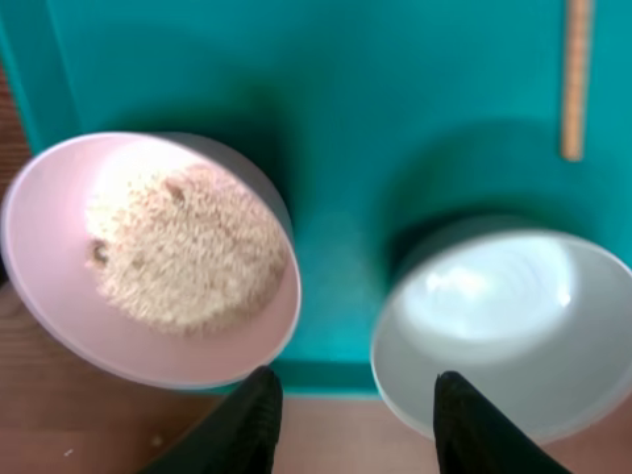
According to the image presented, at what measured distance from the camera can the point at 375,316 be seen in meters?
0.23

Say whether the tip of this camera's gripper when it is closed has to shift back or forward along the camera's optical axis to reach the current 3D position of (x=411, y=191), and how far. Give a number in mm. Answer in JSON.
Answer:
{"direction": "forward", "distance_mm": 102}

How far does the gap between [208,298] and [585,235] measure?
18.6 centimetres

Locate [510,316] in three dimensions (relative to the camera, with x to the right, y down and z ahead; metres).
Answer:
(0.103, 0.042, 0.218)

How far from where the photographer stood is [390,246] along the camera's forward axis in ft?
0.69

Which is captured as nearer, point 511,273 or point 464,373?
point 511,273

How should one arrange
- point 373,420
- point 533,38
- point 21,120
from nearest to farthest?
1. point 533,38
2. point 21,120
3. point 373,420

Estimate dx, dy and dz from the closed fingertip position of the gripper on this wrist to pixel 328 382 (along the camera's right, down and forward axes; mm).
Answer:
(-1, 50, 152)

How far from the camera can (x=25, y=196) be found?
16.9 centimetres

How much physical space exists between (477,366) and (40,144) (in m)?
0.24

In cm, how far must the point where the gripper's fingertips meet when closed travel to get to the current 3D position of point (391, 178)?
12.0

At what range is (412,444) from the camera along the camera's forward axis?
0.28 metres

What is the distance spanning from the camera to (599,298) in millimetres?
184

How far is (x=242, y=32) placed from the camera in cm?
17.5

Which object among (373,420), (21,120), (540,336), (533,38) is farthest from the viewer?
(373,420)

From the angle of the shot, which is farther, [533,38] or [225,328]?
[225,328]

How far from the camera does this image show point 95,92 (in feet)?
0.64

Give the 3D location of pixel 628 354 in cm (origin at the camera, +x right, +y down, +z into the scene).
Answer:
(13.8, 5.2, 17.5)

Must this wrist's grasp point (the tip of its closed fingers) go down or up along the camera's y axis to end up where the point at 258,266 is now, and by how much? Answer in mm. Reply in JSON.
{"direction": "up", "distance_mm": 20}

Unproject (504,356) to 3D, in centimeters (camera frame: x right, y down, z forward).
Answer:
(10.5, 6.6, 22.7)

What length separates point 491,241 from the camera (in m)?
0.17

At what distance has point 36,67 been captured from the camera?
0.19m

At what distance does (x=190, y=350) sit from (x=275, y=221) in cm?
9.1

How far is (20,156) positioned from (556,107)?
0.803 ft

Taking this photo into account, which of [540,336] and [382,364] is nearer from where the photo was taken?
[382,364]

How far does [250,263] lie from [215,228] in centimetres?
2.3

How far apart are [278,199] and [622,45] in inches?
6.03
